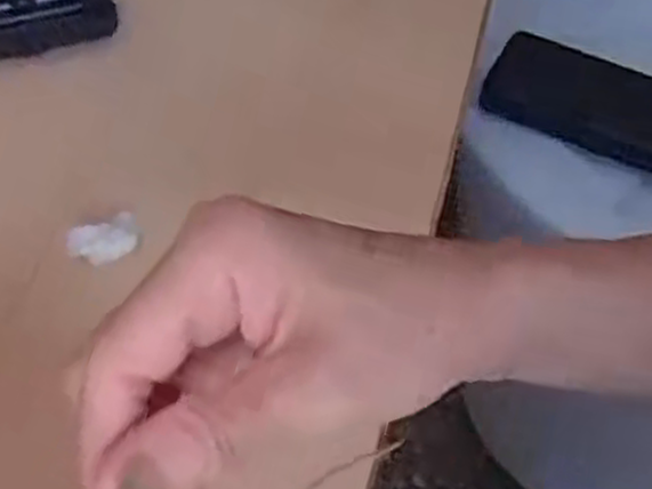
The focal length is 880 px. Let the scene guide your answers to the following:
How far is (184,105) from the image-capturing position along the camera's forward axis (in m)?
0.509

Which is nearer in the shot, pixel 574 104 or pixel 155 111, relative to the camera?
pixel 155 111

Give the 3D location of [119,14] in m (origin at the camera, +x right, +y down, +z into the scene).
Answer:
(-0.126, -0.141, 0.538)

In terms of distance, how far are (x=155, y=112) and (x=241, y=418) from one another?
32.5cm

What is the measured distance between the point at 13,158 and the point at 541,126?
35.3 centimetres

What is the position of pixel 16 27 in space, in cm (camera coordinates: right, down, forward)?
(-18.6, -13.0, 53.0)

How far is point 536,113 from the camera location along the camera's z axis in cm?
62.0

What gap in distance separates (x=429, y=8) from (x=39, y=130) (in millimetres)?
395

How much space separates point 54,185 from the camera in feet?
1.770

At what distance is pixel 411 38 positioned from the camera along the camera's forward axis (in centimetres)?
81.7

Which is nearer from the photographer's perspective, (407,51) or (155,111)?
(155,111)

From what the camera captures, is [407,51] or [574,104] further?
[407,51]

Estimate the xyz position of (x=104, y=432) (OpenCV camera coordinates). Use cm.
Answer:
(-5.6, 4.7, 22.2)

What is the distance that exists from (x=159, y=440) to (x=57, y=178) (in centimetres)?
35.2

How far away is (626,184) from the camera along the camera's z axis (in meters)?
0.593

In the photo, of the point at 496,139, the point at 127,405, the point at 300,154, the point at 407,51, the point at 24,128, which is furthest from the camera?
the point at 407,51

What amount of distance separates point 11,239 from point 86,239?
4.50 inches

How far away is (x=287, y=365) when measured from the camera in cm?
23.1

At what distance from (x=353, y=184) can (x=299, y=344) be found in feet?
0.858

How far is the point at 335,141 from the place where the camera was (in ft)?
1.590

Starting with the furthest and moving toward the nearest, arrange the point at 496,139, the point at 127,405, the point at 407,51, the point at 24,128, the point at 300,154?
the point at 407,51, the point at 496,139, the point at 24,128, the point at 300,154, the point at 127,405

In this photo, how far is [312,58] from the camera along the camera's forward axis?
485 millimetres

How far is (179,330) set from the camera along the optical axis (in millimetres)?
232
